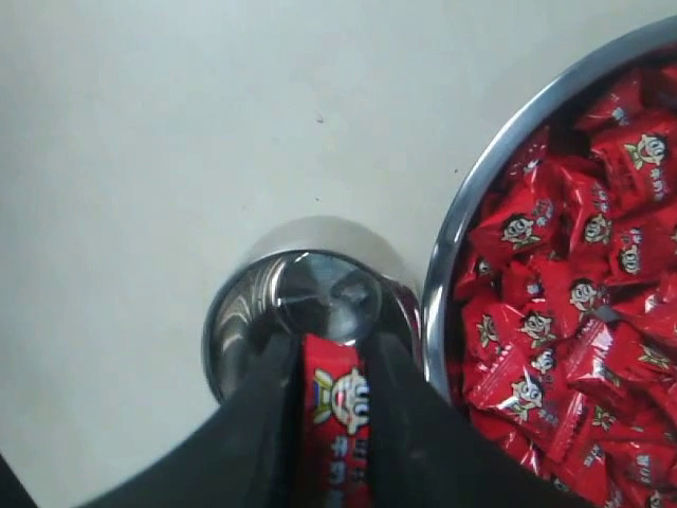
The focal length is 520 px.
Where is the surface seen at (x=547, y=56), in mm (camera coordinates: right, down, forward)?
(88, -73, 220)

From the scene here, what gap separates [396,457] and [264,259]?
0.318 feet

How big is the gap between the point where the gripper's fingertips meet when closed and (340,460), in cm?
2.7

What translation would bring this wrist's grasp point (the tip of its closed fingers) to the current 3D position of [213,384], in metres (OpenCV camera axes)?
(-0.039, 0.016, 0.045)

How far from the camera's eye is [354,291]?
0.666 ft

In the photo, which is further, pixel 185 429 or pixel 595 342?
pixel 185 429

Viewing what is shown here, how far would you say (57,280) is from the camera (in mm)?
247

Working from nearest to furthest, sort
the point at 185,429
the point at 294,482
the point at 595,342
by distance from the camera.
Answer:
1. the point at 294,482
2. the point at 595,342
3. the point at 185,429

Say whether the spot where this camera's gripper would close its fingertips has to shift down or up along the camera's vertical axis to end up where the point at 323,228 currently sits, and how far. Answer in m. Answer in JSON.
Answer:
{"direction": "up", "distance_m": 0.033}

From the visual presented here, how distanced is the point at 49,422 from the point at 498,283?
0.22m

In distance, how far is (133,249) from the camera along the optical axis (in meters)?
0.24

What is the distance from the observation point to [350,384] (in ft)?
0.33

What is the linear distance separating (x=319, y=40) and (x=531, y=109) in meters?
0.09

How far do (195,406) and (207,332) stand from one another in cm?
10.3

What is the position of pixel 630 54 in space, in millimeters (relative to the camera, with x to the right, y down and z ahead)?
(103, -62, 184)

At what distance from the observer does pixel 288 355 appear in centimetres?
10.2

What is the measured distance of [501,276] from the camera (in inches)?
8.52

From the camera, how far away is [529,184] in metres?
0.20

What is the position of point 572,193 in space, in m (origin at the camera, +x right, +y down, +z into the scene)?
(0.090, -0.015, 0.201)

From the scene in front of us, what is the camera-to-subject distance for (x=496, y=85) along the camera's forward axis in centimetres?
22.3

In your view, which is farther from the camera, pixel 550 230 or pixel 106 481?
pixel 106 481

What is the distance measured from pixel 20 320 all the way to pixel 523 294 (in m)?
0.23

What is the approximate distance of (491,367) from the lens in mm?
213

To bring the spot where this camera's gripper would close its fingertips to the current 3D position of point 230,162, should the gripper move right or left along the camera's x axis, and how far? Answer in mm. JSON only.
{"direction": "left", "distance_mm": 48}

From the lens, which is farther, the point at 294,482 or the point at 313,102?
the point at 313,102

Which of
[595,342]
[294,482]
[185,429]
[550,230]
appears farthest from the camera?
[185,429]

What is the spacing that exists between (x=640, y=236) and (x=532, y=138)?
0.188 feet
